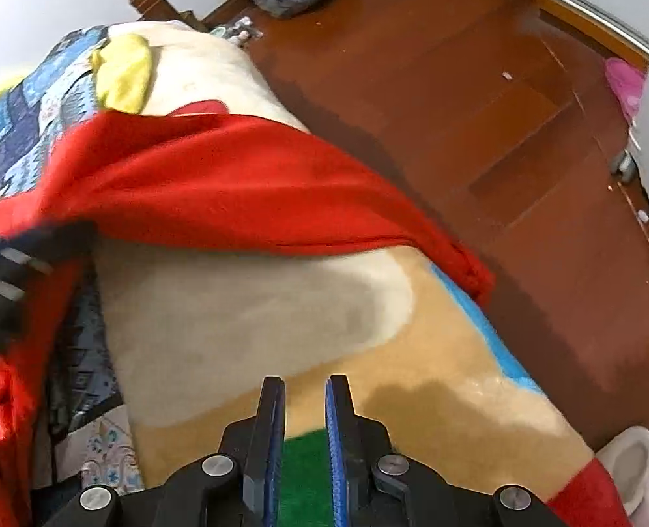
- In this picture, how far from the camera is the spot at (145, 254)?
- about 21.8 centimetres
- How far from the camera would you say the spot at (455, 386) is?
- about 16.4 centimetres
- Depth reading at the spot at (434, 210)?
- about 76.9 centimetres
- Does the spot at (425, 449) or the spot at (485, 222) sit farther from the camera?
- the spot at (485, 222)
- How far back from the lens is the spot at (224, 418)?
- about 16.8 centimetres
